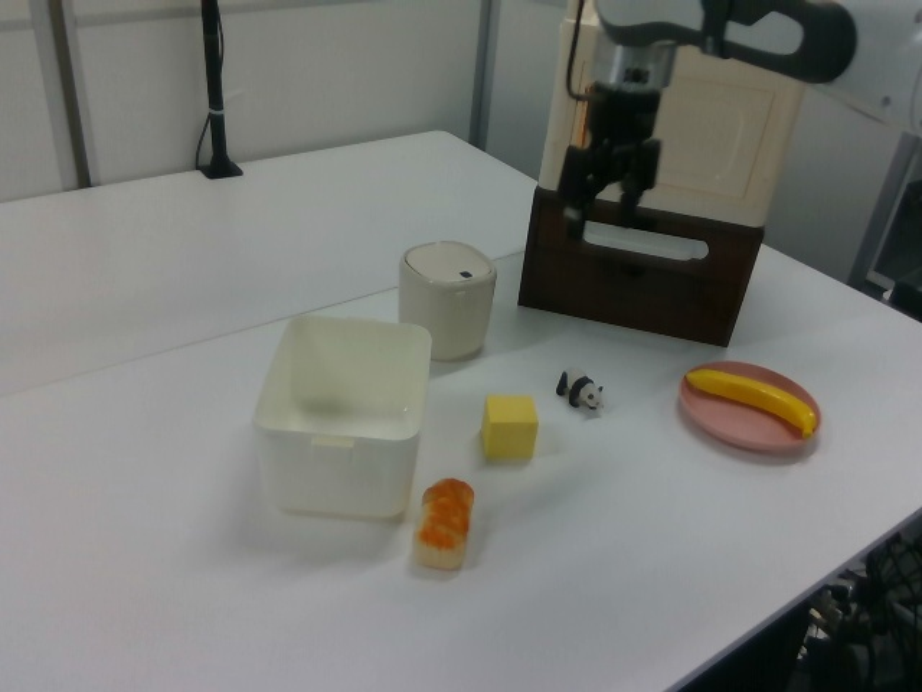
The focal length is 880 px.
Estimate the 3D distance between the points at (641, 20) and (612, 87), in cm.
16.4
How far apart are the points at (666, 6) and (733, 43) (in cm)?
7.2
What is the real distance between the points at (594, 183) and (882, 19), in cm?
36.2
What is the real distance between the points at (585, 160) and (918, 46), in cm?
36.0
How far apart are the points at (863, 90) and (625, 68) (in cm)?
28.5
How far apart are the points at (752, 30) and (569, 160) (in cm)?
27.9
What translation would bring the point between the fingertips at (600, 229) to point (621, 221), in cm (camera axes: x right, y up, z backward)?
3.0, 1.4, -2.7
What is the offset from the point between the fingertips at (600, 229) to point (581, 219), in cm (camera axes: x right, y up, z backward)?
-2.8, 0.5, 4.7
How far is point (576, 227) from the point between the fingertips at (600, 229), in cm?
5.5
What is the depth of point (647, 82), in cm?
91.1
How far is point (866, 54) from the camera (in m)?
0.657
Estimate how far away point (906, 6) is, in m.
0.645
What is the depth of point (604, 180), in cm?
96.5
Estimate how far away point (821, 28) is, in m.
0.661
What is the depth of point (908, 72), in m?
0.644
